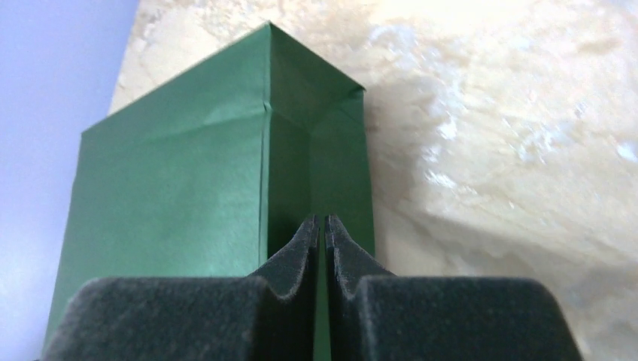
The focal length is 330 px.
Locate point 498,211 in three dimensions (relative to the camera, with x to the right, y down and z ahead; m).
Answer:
(0.086, 0.013, 0.160)

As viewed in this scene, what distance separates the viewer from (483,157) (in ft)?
0.55

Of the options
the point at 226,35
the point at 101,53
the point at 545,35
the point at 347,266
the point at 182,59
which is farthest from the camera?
the point at 101,53

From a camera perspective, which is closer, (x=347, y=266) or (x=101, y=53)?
(x=347, y=266)

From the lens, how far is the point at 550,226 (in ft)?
0.48

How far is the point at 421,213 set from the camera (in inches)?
7.18

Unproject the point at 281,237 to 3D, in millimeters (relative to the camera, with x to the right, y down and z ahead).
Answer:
(-18, 22, 135)

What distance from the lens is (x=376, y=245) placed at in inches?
7.73

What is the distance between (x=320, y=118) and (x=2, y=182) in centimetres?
50.3

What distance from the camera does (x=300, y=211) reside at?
5.72 inches

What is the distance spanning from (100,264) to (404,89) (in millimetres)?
223

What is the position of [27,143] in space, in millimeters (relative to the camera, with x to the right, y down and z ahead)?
(-399, -56, 430)

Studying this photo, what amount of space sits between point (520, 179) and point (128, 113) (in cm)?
24.4

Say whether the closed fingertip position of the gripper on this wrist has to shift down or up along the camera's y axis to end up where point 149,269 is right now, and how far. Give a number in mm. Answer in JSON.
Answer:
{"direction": "down", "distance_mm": 30}

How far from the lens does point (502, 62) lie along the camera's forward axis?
0.543ft

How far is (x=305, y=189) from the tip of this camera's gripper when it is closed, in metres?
0.02

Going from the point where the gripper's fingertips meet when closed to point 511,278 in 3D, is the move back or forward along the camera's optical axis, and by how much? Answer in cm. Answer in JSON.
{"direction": "back", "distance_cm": 11.4}

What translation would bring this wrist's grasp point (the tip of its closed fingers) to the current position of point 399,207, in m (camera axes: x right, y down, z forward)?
(0.045, -0.003, 0.041)

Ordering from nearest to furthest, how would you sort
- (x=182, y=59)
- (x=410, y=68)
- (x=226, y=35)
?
(x=410, y=68)
(x=226, y=35)
(x=182, y=59)

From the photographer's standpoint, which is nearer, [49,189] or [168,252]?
[168,252]

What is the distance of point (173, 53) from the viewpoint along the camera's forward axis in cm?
35.7

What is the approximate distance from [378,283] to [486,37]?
0.18 meters

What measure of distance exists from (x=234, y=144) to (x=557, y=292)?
0.527 ft

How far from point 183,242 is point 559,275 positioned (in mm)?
176

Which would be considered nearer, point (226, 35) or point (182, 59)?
point (226, 35)

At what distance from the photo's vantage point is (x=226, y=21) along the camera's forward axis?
0.30m

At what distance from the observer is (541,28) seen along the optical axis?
15.7 cm
